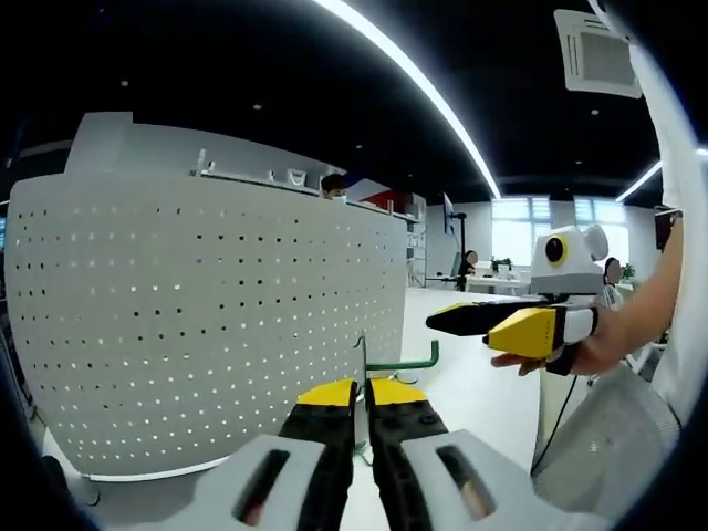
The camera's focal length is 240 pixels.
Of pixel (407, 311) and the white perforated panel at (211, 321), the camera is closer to the white perforated panel at (211, 321).
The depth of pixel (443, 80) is 170 centimetres.
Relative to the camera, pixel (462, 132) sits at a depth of 228 centimetres.
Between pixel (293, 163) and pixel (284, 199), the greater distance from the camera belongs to pixel (293, 163).
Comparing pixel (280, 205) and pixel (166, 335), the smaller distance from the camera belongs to pixel (166, 335).
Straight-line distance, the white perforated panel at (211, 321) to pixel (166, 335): 6 centimetres.
